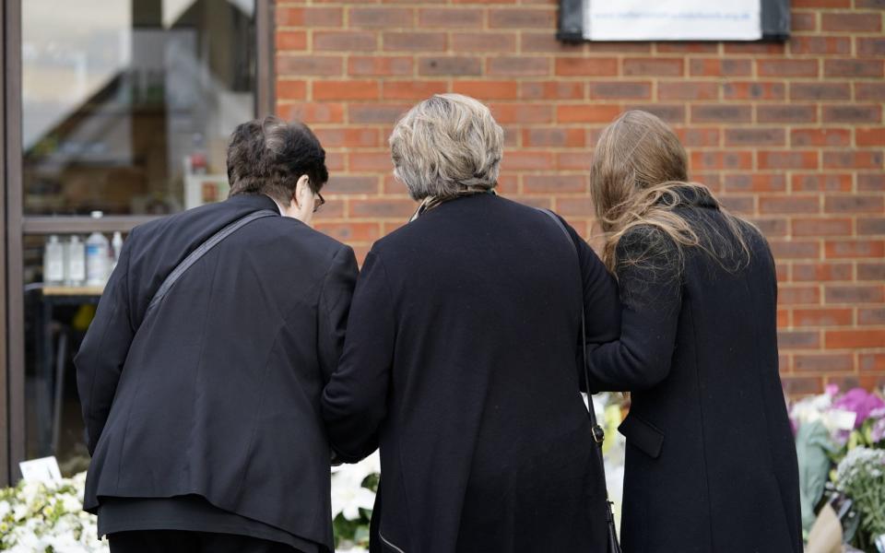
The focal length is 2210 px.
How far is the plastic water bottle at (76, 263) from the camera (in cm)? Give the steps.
Edge pixels: (75, 235), (75, 286)
Physical span ≈ 22.1 cm
Span in the image = 286 - 235 = 51 px
Depth = focal length × physical span / span in the image = 2210 × 22.1 / 51 = 957.7 cm
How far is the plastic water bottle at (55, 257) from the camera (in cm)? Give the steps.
Edge pixels: (53, 235), (53, 285)
Physical span ≈ 21.5 cm
Span in the image = 285 - 235 = 50 px
Depth = focal length × physical span / span in the image = 2210 × 21.5 / 50 = 950.3 cm
